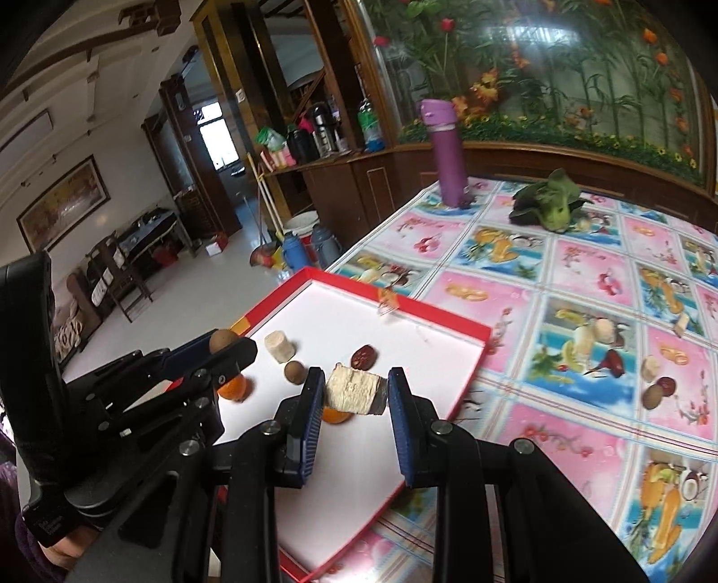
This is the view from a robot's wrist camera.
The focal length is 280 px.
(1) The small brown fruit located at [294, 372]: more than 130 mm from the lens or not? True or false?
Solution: True.
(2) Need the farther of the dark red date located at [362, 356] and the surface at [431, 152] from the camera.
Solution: The surface at [431, 152].
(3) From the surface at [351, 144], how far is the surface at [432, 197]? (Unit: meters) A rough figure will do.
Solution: 1.15 m.
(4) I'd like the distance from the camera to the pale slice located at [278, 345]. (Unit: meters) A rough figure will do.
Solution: 0.27 m.
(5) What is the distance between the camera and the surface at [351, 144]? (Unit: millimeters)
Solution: 1431 mm.
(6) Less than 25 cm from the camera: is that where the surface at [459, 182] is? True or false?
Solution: False.
